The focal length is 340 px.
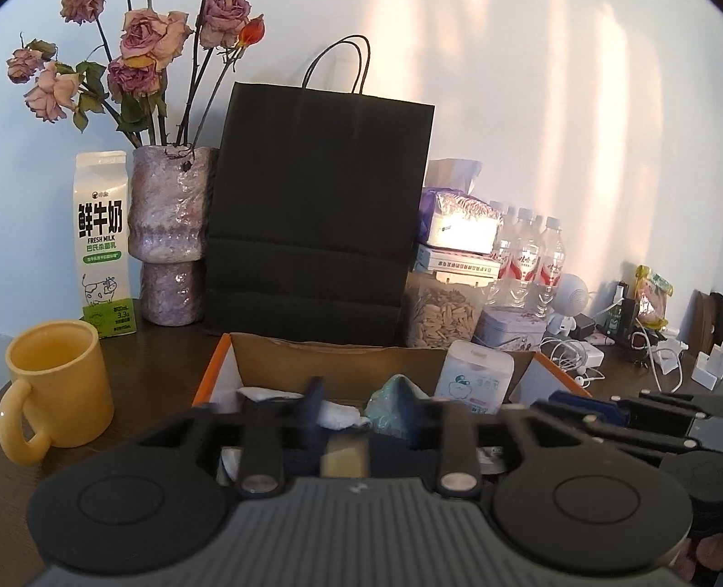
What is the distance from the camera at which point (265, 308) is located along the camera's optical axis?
430 millimetres

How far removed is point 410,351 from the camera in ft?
1.044

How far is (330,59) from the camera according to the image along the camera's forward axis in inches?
16.97

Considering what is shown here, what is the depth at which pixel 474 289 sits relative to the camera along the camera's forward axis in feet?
1.492

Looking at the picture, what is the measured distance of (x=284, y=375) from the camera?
1.007 feet

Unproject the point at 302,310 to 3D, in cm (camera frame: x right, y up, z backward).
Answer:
(-7.6, -2.2, -43.7)

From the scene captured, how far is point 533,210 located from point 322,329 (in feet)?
1.432

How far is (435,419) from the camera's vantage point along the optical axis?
0.314 ft

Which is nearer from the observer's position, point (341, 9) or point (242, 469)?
point (242, 469)

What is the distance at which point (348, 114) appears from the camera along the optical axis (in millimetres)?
374

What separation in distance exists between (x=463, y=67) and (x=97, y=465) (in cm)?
63.1

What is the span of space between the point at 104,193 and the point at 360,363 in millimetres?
354

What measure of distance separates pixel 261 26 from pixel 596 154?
659 mm

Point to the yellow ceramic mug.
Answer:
[55,384]

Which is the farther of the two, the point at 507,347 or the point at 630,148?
the point at 630,148

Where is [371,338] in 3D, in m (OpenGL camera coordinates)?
(0.014, -0.060, -0.459)

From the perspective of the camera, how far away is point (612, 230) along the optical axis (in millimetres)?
606

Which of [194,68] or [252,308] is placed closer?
[194,68]
